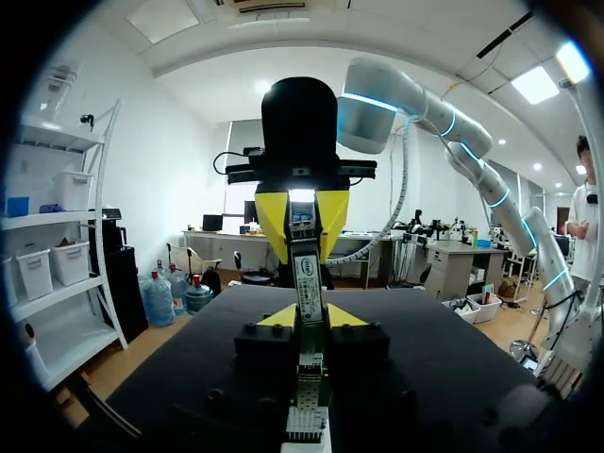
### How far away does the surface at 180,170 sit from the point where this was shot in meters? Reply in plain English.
Seen from the camera, the surface at 180,170 lies at a depth of 2.19 meters.

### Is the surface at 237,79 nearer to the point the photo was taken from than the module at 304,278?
nope

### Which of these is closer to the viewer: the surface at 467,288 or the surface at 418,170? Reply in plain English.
Of the surface at 467,288 and the surface at 418,170, the one in front from the camera's view is the surface at 467,288.

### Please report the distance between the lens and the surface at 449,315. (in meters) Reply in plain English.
From the viewpoint of this photo, the surface at 449,315 is 0.41 meters away.

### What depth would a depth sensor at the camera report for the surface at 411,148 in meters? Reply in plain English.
Seen from the camera, the surface at 411,148 lies at a depth of 2.76 meters.

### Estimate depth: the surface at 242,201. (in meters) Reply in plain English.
The surface at 242,201 lies at roughly 3.00 meters from the camera.

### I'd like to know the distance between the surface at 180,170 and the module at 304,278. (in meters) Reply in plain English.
In the real scene, the surface at 180,170 and the module at 304,278 are separated by 2.87 meters, point to point.

